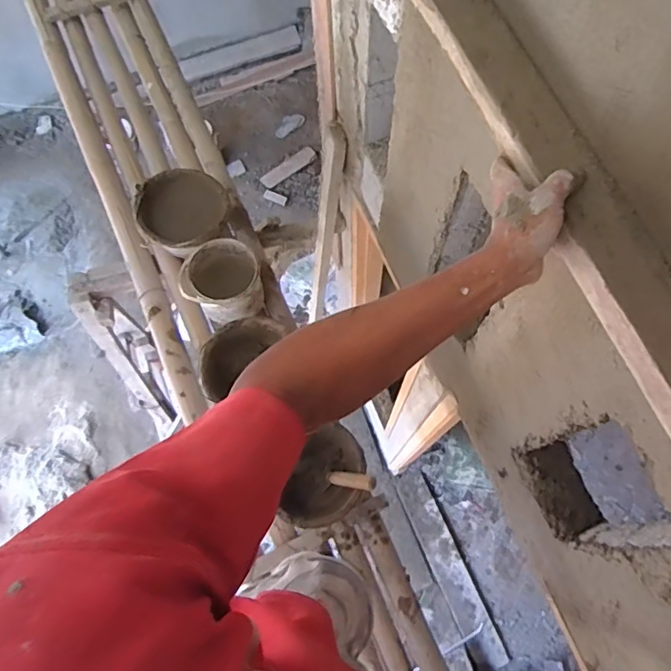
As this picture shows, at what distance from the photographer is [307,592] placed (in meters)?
0.693

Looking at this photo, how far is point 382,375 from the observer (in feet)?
1.430

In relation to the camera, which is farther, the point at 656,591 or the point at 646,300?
the point at 656,591

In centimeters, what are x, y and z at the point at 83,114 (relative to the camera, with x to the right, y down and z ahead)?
(-95.7, -84.5, 202.2)

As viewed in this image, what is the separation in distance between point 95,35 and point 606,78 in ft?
7.437

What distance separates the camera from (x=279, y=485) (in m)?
0.341

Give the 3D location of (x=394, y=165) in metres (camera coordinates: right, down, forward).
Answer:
(0.122, -0.353, 1.069)

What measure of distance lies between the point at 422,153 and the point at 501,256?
52.9cm

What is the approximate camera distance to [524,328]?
2.470ft

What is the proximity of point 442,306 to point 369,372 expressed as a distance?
3.20 inches

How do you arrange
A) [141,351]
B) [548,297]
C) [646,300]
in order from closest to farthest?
[646,300]
[548,297]
[141,351]

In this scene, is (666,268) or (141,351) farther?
(141,351)

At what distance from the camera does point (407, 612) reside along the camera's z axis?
1.357 m

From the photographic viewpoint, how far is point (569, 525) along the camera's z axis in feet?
3.142

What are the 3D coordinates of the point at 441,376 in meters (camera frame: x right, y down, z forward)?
(0.266, 0.100, 1.305)

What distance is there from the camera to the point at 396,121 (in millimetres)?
953

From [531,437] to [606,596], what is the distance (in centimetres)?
26.6

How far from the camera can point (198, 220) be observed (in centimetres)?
160.2

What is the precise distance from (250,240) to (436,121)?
99.3cm

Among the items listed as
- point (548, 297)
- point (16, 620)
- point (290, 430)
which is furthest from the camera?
point (548, 297)

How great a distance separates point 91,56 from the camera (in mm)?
2081

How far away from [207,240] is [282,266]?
0.360m
